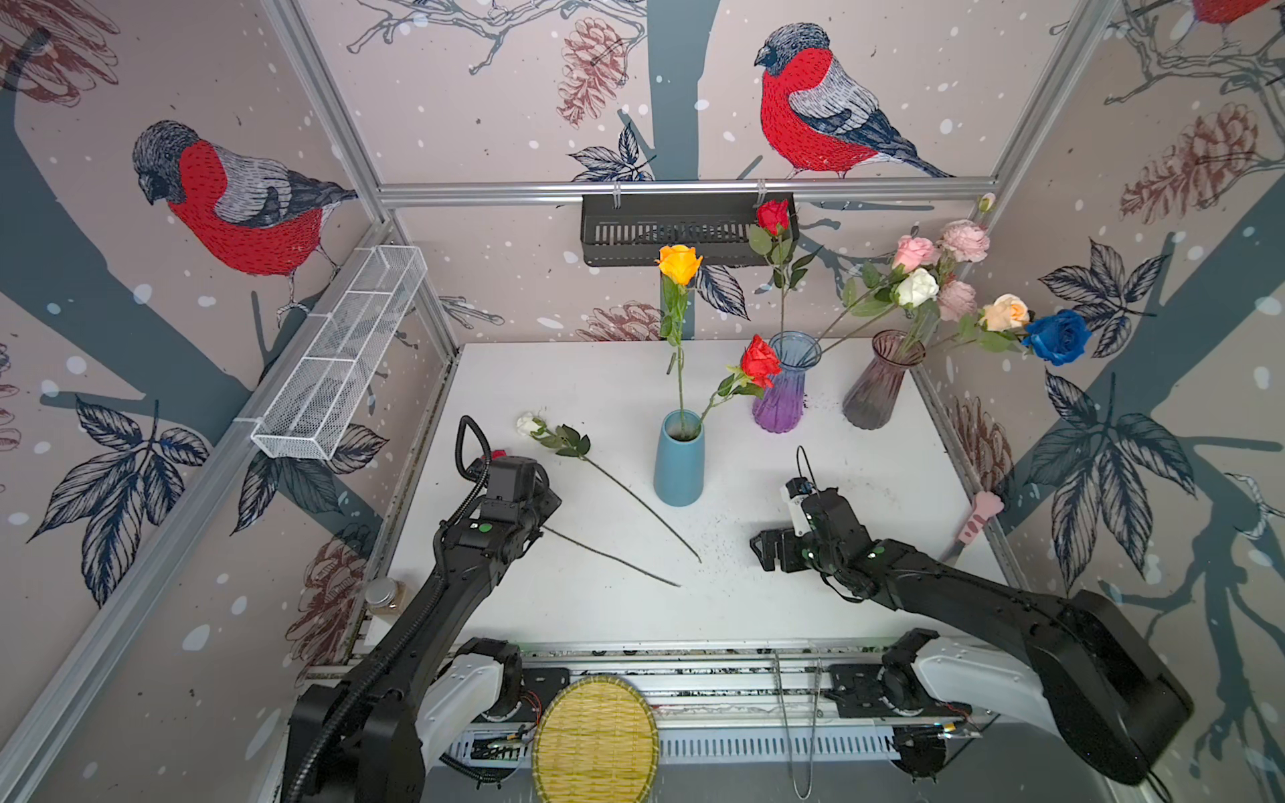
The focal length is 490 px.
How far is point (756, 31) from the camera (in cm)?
80.2
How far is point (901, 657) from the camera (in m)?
0.647
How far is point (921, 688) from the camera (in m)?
0.637
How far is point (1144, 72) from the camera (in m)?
0.675
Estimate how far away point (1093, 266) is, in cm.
74.6
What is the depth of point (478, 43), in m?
0.801
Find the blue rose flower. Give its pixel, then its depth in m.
(1059, 338), 0.642 m
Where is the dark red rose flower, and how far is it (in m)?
(770, 236), 0.869 m
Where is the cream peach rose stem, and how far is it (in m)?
(997, 325), 0.691 m
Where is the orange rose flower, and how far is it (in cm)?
(676, 263), 73.3 cm
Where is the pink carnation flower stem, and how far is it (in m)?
(956, 300), 0.863 m
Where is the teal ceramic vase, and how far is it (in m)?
(678, 482), 0.944 m
